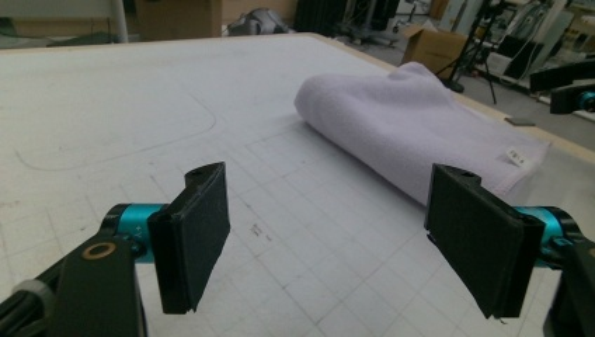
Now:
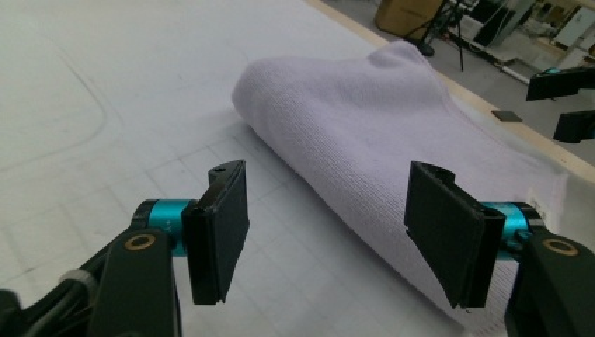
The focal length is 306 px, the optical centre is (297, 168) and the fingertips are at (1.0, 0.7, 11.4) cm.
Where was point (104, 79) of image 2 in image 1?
[210, 99]
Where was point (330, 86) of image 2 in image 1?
[360, 89]
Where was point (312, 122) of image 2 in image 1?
[349, 109]
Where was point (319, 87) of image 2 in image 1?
[352, 89]
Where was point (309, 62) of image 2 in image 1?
[344, 76]
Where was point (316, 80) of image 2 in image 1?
[350, 85]
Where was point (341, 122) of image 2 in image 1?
[369, 111]
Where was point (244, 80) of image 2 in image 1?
[303, 89]
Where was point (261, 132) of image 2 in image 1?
[315, 122]
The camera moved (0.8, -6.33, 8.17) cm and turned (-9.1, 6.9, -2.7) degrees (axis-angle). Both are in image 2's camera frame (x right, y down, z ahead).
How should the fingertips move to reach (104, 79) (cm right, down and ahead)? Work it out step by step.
Match in image 1: (210, 99)
Lens distortion: small
Without the rotation = (210, 99) rotated by (9.1, -6.9, 2.7) degrees = (168, 36)
Disparity in x = 168 − 104 = 64 px
Pixels from centre = 168 − 297 = -129 px
Depth = (focal length × move right − pixels from centre × move ahead) / disparity = (306 × 0.8 − (-129) × 8.17) / 64 = (244.8 − (-1053.93)) / 64 = 1298.73 / 64 = 20.3 cm
Right of the camera ≈ -13.0 cm
Down from the camera ≈ -6.0 cm
Offset = (right, down, depth) − fingertips = (-13.0, -6.0, 20.3) − (1.0, 0.7, 11.4) = (-14.0, -6.7, 8.9) cm
If I closed now, would that point be between the fingertips? no
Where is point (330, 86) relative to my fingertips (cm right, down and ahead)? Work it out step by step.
Match in image 1: (360, 89)
Lens distortion: small
Without the rotation = (360, 89) rotated by (9.1, -6.9, 2.7) degrees = (330, 39)
Disparity in y = 39 − 86 = -47 px
Pixels from centre = 39 − 168 = -129 px
Depth = (focal length × move down − pixels from centre × move ahead) / disparity = (306 × (-6.33) − (-129) × 8.17) / (-47) = (-1936.98 − (-1053.93)) / (-47) = -883.05 / (-47) = 18.8 cm
Right of the camera = (x − centre x) × depth / focal length = (330 − 297) × 18.8 / 306 = 2.0 cm
Down from the camera = (y − centre y) × depth / focal length = (86 − 168) × 18.8 / 306 = -5.0 cm
Offset = (right, down, depth) − fingertips = (2.0, -5.0, 18.8) − (1.0, 0.7, 11.4) = (1.0, -5.7, 7.4) cm
If I closed now, would that point be between the fingertips? no
